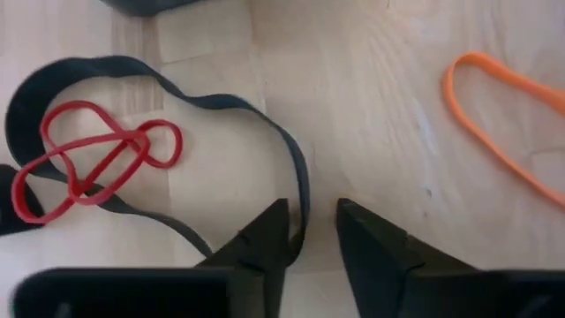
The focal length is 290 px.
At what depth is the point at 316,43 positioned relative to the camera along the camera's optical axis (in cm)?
11.1

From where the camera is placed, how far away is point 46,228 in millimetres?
122

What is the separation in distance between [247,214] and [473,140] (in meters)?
0.085

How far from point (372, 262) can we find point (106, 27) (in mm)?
143

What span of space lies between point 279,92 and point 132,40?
0.228ft

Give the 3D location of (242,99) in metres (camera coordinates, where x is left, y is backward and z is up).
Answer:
(0.016, -0.110, 0.024)

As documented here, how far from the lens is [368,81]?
0.349 feet

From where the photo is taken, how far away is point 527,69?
98 mm

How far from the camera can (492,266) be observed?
0.094 meters

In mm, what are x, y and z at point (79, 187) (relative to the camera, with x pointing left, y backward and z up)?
(85, -117, -11)

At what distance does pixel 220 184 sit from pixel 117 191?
45mm

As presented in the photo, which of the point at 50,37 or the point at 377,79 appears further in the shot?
the point at 50,37

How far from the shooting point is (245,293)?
41 millimetres

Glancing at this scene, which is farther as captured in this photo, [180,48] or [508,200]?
[180,48]

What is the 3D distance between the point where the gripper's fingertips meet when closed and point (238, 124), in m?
0.043

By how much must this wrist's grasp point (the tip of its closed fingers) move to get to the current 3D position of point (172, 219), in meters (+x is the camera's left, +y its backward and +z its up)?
(0.054, -0.002, -0.005)

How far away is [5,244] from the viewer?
12.4 centimetres

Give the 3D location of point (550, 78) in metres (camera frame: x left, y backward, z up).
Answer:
(-0.091, -0.096, 0.028)

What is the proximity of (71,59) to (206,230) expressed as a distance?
94mm

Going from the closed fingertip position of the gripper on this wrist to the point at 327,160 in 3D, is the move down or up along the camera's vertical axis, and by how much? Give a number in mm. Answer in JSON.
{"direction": "up", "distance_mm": 19}

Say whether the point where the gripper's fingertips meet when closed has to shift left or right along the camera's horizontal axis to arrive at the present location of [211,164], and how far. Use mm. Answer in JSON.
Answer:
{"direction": "left", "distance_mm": 39}

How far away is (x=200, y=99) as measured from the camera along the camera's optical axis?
0.112m

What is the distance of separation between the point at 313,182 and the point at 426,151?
42mm

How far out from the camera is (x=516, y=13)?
0.327 feet

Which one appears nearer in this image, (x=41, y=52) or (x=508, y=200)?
(x=508, y=200)
